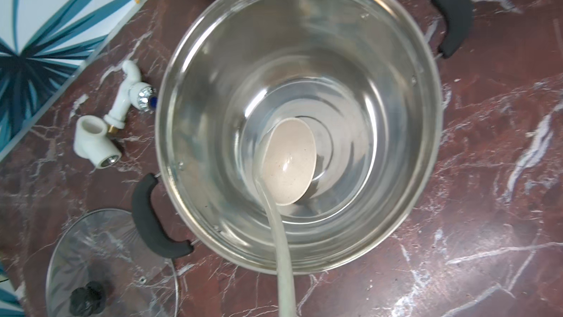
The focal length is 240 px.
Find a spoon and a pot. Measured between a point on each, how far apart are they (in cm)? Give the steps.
Spoon: at (283, 167), depth ≈ 26.1 cm
Pot: at (316, 51), depth ≈ 28.1 cm
Difference in the image plane ≈ 13.5 cm
Depth difference = 28.1 − 26.1 = 2.0 cm
Distance = √(difference in the image plane² + depth difference²) = √(13.5² + 2.0²) = 13.6 cm
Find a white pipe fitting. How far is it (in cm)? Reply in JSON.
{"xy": [94, 146], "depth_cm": 34.6}
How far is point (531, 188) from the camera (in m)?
0.277
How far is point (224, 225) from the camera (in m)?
0.250
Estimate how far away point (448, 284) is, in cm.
29.0
